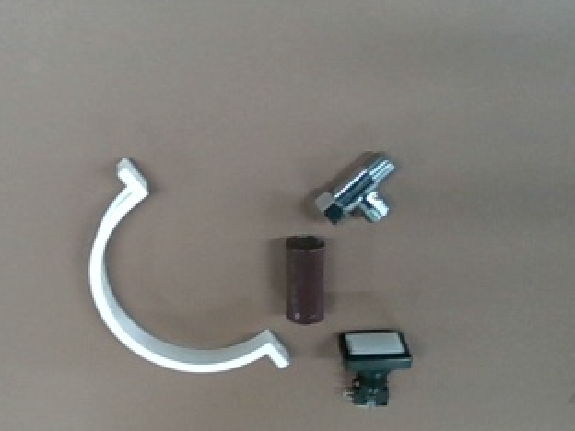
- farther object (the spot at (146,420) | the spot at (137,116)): the spot at (146,420)
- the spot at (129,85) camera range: 49.5 cm
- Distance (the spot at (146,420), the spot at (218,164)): 22.8 cm
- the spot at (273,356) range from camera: 54.7 cm
